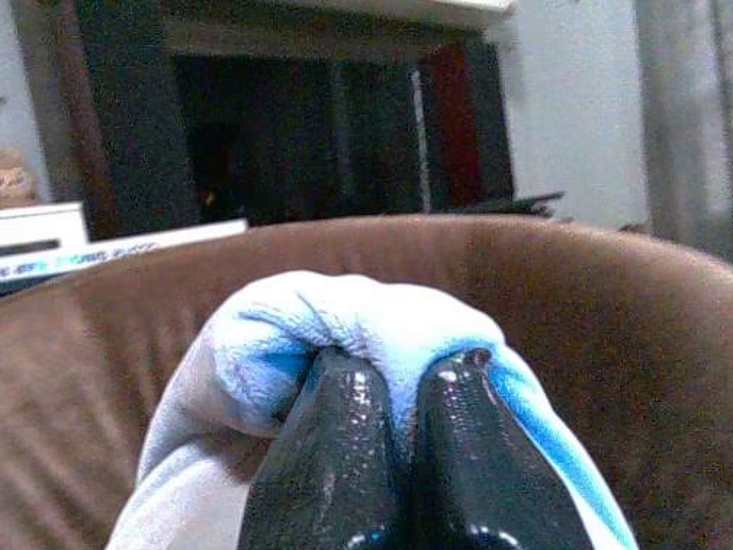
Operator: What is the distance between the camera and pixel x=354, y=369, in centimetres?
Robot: 7.8 centimetres
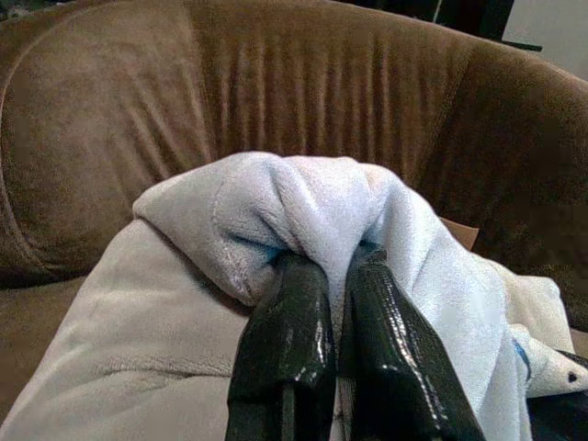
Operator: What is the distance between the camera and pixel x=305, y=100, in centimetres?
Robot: 59.9 centimetres
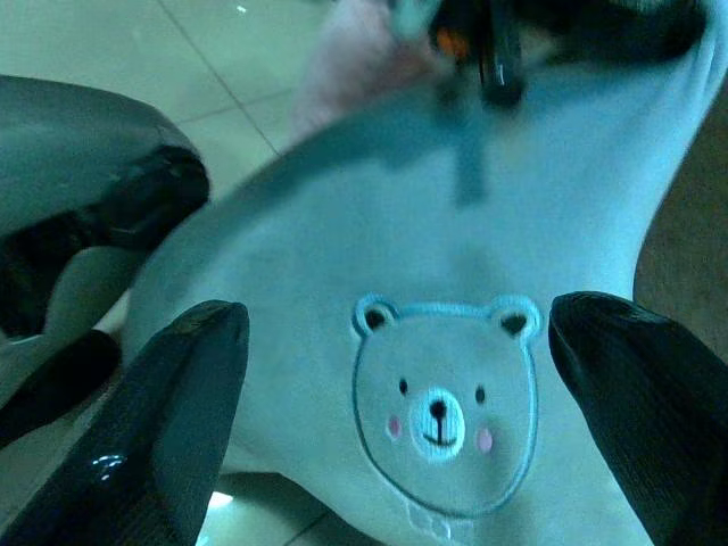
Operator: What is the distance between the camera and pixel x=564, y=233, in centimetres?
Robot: 18.3 centimetres
